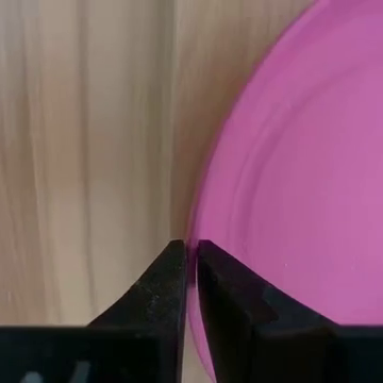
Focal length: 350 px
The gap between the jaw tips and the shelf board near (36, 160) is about 8.9 cm.
